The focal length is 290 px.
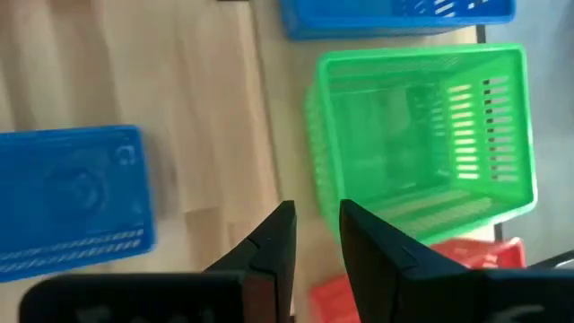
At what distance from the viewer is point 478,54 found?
0.188 m

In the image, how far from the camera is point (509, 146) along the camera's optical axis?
0.206 meters

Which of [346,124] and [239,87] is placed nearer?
[346,124]

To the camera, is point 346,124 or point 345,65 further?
point 346,124

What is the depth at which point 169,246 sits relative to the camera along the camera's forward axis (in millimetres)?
314

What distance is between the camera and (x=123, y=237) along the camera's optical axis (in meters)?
0.283

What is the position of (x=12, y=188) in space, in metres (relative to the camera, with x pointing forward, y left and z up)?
(0.265, 0.259, -0.024)

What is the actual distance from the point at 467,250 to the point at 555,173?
7.619 ft

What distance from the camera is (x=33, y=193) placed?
0.271m

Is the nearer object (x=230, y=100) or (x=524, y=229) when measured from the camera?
(x=230, y=100)

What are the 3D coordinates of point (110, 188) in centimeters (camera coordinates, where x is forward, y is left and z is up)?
(29.2, 18.4, -2.6)

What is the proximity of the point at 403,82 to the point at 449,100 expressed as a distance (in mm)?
48

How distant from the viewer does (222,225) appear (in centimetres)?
33.3

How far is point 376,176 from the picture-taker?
0.737 feet

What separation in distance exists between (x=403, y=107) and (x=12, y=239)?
368 mm

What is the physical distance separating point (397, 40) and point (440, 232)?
148mm

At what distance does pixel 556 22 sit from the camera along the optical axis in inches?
71.85
